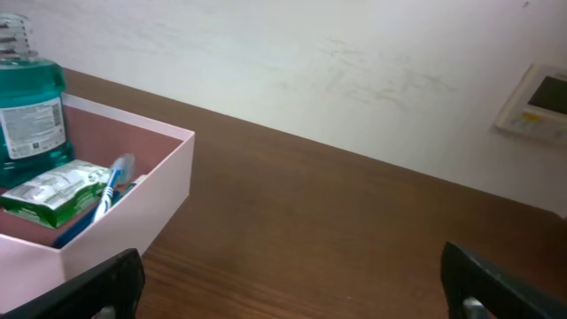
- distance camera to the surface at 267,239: 34.4 cm
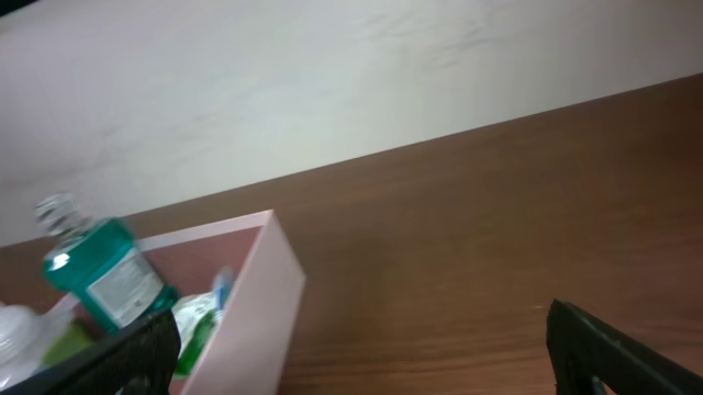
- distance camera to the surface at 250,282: 28.2 cm
